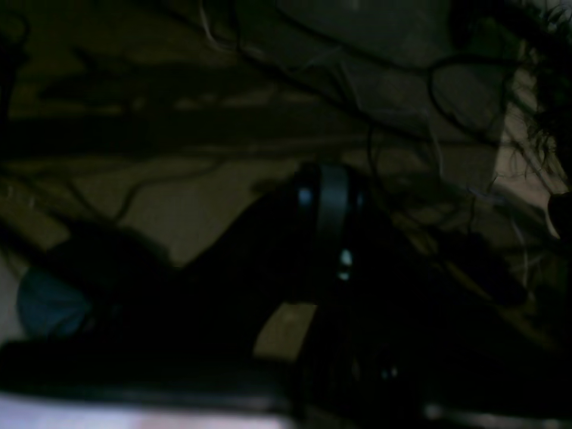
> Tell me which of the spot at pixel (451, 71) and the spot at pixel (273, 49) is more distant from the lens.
spot at pixel (451, 71)
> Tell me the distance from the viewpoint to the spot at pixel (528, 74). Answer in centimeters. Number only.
143.2
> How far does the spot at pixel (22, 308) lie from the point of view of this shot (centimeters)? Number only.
65.3
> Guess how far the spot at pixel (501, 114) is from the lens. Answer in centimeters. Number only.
125.1
